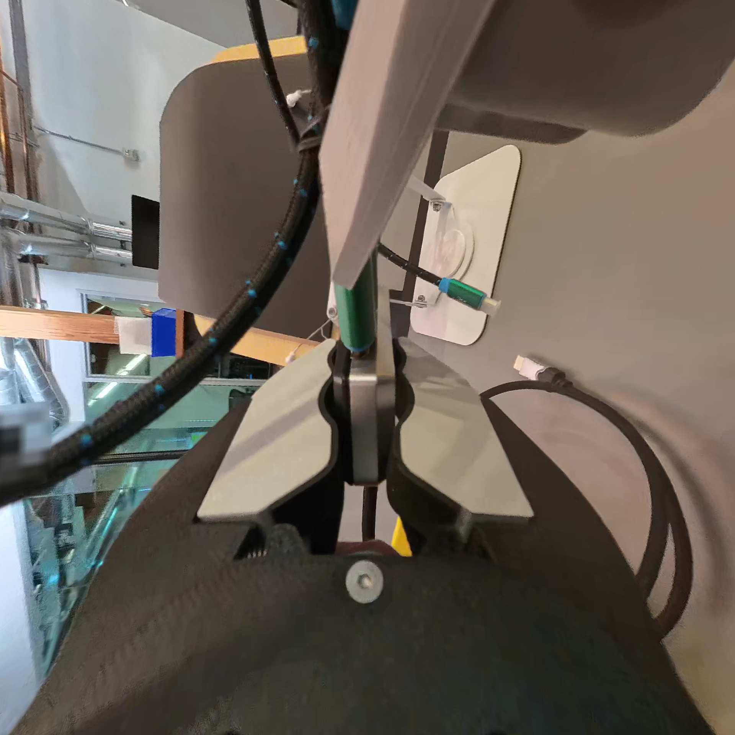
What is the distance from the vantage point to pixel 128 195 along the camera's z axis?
3551 mm

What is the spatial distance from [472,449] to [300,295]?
0.309 meters

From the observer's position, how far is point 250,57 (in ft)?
1.094

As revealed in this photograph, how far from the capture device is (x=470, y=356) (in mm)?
387

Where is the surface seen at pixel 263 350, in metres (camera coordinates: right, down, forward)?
(-0.131, -0.022, 0.388)

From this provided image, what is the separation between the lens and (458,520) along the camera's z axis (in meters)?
0.062

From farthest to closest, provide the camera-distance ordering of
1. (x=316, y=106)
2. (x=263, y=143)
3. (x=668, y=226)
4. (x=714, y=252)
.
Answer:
(x=263, y=143), (x=668, y=226), (x=714, y=252), (x=316, y=106)

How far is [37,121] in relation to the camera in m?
3.130

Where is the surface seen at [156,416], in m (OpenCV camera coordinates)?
(-0.043, 0.010, 0.062)

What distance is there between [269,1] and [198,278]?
5.203 meters

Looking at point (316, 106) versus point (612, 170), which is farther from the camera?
point (612, 170)

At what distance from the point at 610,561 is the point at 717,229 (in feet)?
0.835

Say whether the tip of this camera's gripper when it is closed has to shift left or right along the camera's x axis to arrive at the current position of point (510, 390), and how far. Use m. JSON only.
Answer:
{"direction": "right", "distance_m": 0.144}

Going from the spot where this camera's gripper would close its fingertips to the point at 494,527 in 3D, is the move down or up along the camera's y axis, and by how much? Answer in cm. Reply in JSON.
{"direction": "down", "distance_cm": 4.2}

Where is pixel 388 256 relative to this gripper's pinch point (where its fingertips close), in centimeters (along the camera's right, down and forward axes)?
(2.4, -11.6, 20.8)

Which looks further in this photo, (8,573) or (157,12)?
(157,12)

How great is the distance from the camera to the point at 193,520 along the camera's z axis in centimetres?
6.2

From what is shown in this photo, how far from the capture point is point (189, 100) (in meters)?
0.377

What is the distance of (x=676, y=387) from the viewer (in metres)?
0.208

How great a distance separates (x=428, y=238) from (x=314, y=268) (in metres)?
0.223

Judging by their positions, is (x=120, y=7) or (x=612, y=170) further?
(x=120, y=7)

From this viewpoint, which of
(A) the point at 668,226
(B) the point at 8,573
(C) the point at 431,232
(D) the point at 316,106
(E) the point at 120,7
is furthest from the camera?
(E) the point at 120,7

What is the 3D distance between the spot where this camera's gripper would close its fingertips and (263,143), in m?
0.331

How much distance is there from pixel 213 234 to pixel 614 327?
440 millimetres

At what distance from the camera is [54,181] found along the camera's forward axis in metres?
3.289

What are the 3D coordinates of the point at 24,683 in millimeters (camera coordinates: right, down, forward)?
(-3105, 2866, 2793)

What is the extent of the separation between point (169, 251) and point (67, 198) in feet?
14.687
